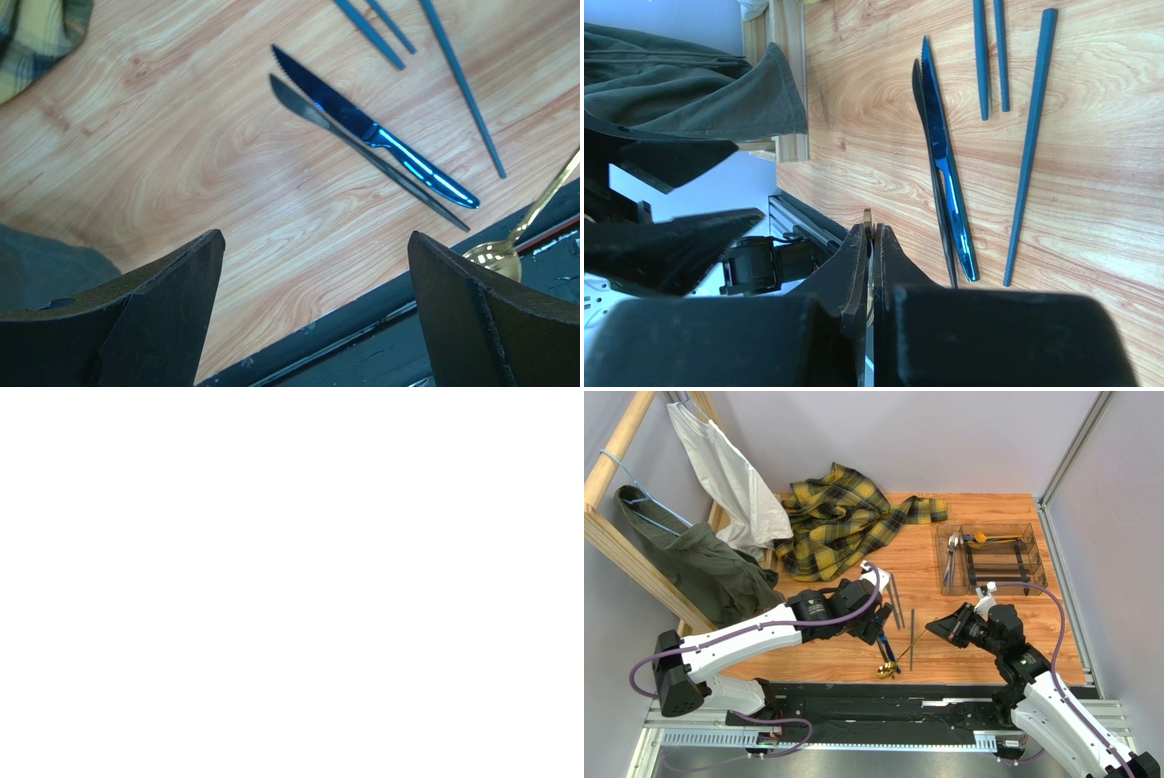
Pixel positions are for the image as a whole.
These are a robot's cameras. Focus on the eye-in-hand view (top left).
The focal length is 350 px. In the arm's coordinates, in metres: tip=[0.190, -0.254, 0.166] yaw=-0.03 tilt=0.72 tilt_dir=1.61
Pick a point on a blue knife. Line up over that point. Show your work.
Blue knife: pixel (372, 133)
Where the gripper would land: (327, 191)
Gap right in the image ≈ 0.037 m
Gap up in the image ≈ 0.050 m
Image right, in the arm's axes = (cos(yaw), sin(yaw)) = (cos(-0.03), sin(-0.03)) = (1.000, -0.030)
Image up, in the arm's axes = (-sin(yaw), cos(yaw)) = (0.030, 1.000)
Move = gap right · image right + gap up · image up = 0.037 · (1.000, -0.030) + 0.050 · (0.030, 1.000) = (0.038, 0.049) m
Target = tip + move = (0.190, -0.254) + (0.038, 0.049) = (0.228, -0.205) m
Distance to move = √(0.038² + 0.049²) = 0.062 m
Lined up already (within 0.02 m)? 0.062 ≥ 0.02, so no
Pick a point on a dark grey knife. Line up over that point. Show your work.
Dark grey knife: pixel (301, 101)
Where the gripper would land: (327, 191)
Gap right in the image ≈ -0.023 m
Gap up in the image ≈ 0.076 m
Image right, in the arm's axes = (cos(yaw), sin(yaw)) = (cos(-0.03), sin(-0.03)) = (1.000, -0.030)
Image up, in the arm's axes = (-sin(yaw), cos(yaw)) = (0.030, 1.000)
Move = gap right · image right + gap up · image up = -0.023 · (1.000, -0.030) + 0.076 · (0.030, 1.000) = (-0.021, 0.077) m
Target = tip + move = (0.190, -0.254) + (-0.021, 0.077) = (0.169, -0.177) m
Distance to move = √((-0.021)² + 0.077²) = 0.080 m
Lined up already (within 0.02 m)? 0.080 ≥ 0.02, so no
